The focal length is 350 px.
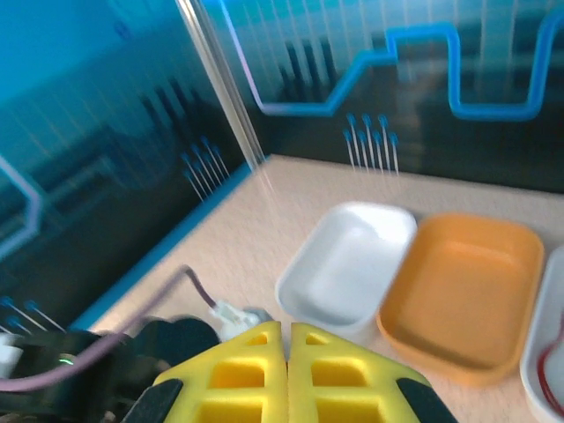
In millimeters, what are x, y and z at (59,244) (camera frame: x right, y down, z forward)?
(-443, 58, 677)

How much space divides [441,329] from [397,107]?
40.9 centimetres

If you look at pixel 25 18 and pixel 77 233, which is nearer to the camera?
pixel 25 18

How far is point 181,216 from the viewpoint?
884mm

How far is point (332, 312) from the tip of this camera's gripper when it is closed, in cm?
47.1

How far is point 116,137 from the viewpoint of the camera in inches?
28.39

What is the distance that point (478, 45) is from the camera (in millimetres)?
515

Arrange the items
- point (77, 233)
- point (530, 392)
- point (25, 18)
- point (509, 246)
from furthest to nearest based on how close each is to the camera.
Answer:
point (77, 233), point (25, 18), point (509, 246), point (530, 392)

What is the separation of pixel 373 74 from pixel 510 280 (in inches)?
16.62

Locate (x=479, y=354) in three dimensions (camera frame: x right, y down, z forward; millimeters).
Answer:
(248, 176, 430)

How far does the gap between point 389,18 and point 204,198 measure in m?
0.603

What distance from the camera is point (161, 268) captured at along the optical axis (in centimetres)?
75.9

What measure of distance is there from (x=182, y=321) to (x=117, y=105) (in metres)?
0.587

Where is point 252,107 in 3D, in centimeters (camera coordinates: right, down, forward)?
(-8.1, -28.5, 91.1)

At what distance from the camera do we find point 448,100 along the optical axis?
594 mm

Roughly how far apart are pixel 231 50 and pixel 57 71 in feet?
1.235

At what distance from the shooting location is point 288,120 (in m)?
0.860

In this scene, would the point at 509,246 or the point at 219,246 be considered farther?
the point at 219,246

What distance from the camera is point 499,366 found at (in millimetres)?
413

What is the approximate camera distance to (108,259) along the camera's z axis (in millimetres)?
761

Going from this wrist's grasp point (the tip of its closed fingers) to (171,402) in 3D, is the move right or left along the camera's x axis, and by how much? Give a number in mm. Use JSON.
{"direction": "left", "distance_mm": 20}

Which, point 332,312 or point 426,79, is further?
point 426,79

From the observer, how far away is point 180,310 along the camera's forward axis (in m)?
0.649

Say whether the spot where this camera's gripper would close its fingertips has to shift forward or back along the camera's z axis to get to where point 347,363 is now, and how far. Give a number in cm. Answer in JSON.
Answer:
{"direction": "back", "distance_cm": 2.2}

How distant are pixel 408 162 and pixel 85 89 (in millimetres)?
663

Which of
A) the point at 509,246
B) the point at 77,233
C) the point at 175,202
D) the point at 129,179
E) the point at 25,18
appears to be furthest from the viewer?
the point at 175,202

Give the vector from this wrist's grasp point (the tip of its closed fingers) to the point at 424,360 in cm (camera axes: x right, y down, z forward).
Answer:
(16.2, 13.4, 30.4)
